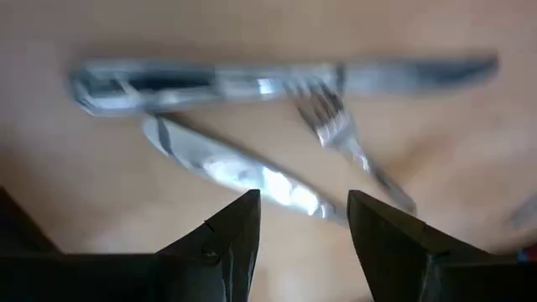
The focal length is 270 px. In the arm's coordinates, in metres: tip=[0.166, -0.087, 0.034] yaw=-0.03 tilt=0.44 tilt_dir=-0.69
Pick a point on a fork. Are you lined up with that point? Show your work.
Fork: pixel (327, 117)
Where the gripper would land: (262, 147)
Gap right in the image ~ 0.036 m
Gap up in the image ~ 0.013 m
Image right, in the arm's axes = (cos(yaw), sin(yaw)) = (cos(-0.03), sin(-0.03)) = (1.000, -0.030)
Image up, in the arm's axes = (-sin(yaw), cos(yaw)) = (0.030, 1.000)
Move = gap right * image right + gap up * image up = 0.036 * (1.000, -0.030) + 0.013 * (0.030, 1.000) = (0.036, 0.012) m
New position = tip + move = (0.166, -0.087) + (0.036, 0.012) = (0.202, -0.075) m
Distance to move = sqrt(0.036**2 + 0.012**2) = 0.038 m
Lined up (within 0.02 m)? 0.038 >= 0.02, so no
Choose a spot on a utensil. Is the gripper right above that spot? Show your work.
Utensil: pixel (215, 160)
Where the gripper would land: (262, 147)
Gap right in the image ~ -0.025 m
Gap up in the image ~ -0.002 m
Image right, in the arm's axes = (cos(yaw), sin(yaw)) = (cos(-0.03), sin(-0.03)) = (1.000, -0.030)
Image up, in the arm's axes = (-sin(yaw), cos(yaw)) = (0.030, 1.000)
Move = gap right * image right + gap up * image up = -0.025 * (1.000, -0.030) + (-0.002) * (0.030, 1.000) = (-0.025, -0.001) m
New position = tip + move = (0.166, -0.087) + (-0.025, -0.001) = (0.141, -0.088) m
Distance to move = sqrt((-0.025)**2 + (-0.001)**2) = 0.025 m
Lined up (within 0.02 m)? 0.025 >= 0.02, so no
